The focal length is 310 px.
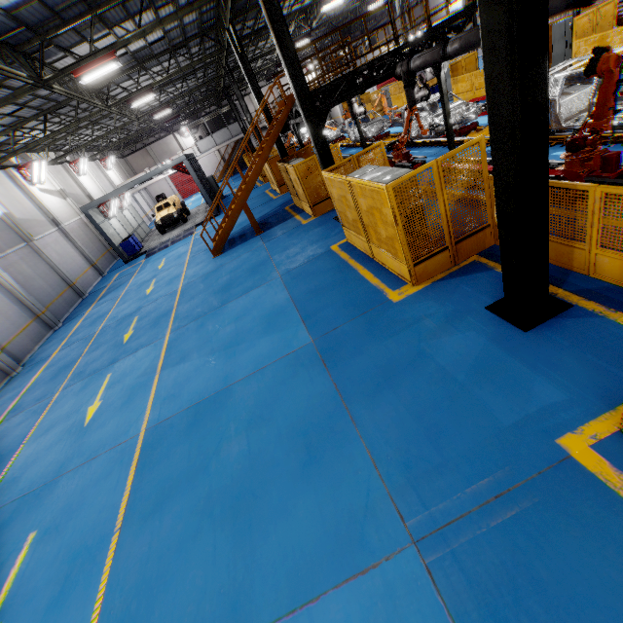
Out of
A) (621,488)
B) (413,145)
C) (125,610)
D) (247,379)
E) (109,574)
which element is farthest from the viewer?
(413,145)

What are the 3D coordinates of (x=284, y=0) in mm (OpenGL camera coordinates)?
(-1622, 18846, -18875)

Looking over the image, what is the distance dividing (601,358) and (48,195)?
29823 mm

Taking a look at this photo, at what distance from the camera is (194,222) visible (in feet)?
80.7

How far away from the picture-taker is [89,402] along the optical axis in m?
8.55

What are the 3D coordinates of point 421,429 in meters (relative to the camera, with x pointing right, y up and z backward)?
(1.48, -1.58, -4.16)

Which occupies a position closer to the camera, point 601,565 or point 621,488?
point 601,565

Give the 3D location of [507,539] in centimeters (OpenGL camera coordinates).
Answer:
(188, -218, -298)

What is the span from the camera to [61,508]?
18.8 ft

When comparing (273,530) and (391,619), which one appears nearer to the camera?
(391,619)

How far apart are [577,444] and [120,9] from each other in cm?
1774

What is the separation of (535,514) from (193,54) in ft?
88.1

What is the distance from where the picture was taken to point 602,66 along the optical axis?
5910 mm

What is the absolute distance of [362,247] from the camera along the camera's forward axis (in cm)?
895

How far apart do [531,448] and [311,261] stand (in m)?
7.64

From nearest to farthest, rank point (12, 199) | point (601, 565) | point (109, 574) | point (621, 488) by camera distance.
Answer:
point (601, 565), point (621, 488), point (109, 574), point (12, 199)

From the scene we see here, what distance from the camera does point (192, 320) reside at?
33.1 feet

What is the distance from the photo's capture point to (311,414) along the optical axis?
5.13 metres

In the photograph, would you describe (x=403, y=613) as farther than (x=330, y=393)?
No

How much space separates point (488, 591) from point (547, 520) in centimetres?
87

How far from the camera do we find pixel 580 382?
3832mm

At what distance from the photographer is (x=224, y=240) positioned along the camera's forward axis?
48.4 ft

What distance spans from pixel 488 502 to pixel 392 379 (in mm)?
2053
